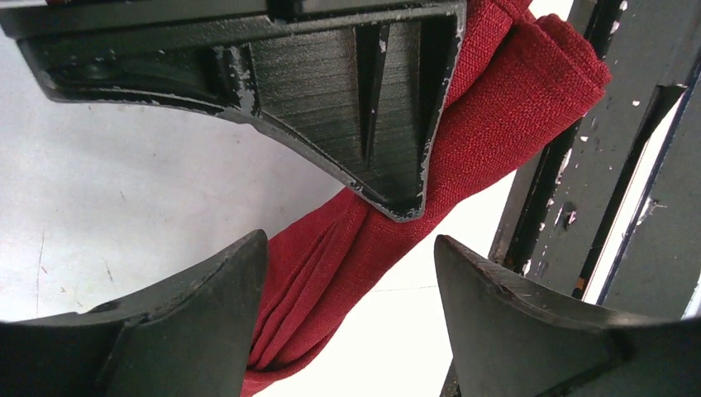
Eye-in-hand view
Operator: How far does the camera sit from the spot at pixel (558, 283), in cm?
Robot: Somewhere near 25.2 cm.
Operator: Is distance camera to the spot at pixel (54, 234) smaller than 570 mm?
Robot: Yes.
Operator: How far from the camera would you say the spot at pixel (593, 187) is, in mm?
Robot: Around 240 mm.
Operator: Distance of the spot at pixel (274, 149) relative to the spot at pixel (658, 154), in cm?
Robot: I'd say 25.7 cm.
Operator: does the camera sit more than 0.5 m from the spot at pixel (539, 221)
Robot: No.
